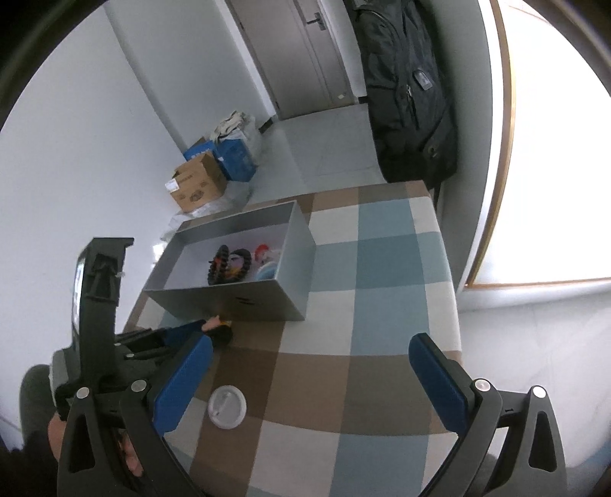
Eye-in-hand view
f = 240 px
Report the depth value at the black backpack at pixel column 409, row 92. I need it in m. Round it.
Close to 0.27 m.
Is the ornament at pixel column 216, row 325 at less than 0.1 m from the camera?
No.
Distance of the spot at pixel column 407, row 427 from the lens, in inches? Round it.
Close to 5 in.
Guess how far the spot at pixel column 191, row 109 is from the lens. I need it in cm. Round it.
Somewhere near 117 cm.
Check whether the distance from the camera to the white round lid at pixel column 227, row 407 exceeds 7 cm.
Yes.
